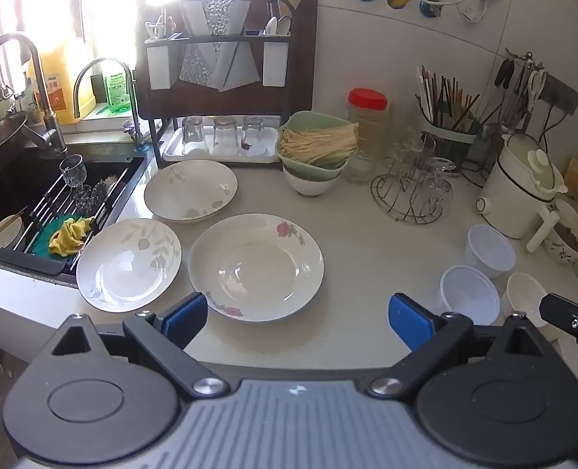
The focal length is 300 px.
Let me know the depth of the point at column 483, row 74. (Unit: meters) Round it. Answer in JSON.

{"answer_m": 0.55}

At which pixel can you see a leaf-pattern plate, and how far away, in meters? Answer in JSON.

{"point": [128, 264], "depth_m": 0.39}

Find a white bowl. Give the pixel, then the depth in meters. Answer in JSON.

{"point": [525, 296], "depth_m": 0.41}

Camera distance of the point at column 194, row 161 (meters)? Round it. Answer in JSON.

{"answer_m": 0.54}

